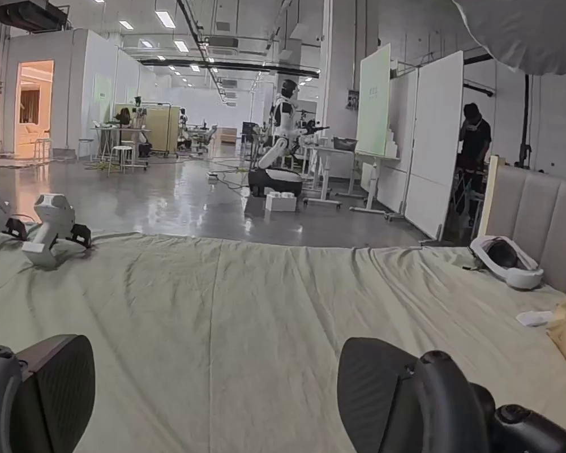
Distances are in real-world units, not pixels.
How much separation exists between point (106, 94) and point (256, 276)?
7.163m

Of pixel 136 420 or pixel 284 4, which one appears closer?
pixel 136 420

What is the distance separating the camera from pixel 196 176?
16.398ft

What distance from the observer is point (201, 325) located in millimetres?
557

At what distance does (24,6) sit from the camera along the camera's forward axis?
11.716 ft

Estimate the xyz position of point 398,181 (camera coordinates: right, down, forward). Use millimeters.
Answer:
(1426, -522, 3810)

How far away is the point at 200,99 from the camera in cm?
646.0

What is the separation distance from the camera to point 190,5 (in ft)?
19.452

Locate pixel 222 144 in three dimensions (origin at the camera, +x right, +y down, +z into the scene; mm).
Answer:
(-1259, -1740, 6544)

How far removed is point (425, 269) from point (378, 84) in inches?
140.25

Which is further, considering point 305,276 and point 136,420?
point 305,276

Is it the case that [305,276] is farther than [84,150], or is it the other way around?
[84,150]

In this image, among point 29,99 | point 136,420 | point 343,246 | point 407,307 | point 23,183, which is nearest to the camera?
point 136,420

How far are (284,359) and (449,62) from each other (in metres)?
3.081

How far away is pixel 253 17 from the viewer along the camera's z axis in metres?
6.343

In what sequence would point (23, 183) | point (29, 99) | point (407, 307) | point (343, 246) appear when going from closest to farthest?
point (407, 307)
point (343, 246)
point (23, 183)
point (29, 99)

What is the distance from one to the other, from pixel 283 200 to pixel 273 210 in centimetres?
15.8

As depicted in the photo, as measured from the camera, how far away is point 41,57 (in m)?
4.798

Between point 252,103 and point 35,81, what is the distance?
193.89 inches

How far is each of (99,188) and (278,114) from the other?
8.294 feet

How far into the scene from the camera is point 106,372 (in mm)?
384

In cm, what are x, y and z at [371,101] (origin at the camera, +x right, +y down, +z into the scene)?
(123.2, -162.0, 402.3)

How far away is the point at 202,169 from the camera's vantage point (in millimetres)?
5647
